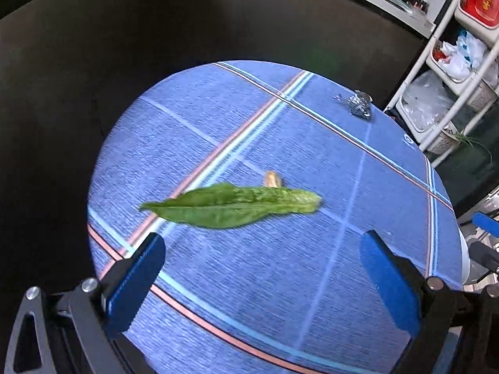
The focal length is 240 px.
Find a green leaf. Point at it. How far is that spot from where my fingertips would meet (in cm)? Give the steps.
Where the fingertips would meet: at (262, 228), depth ≈ 13.1 cm
Green leaf: at (233, 205), depth ≈ 23.5 cm
Ahead = object depth - fingertip depth = 23.5 - 13.1 = 10.4 cm
Right of the fingertips ≈ -2.9 cm
Down from the fingertips ≈ 0.5 cm
Total distance = √(ahead² + right² + down²) = √(10.4² + (-2.9)² + 0.5²) = 10.8 cm
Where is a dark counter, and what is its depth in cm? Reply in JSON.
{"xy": [184, 3], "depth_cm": 84.9}
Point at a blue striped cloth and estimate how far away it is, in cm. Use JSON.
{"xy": [263, 296], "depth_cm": 19.0}
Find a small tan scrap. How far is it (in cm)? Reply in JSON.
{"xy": [272, 179], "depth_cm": 26.3}
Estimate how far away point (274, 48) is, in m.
1.057
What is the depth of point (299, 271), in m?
0.216
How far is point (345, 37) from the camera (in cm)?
100.3
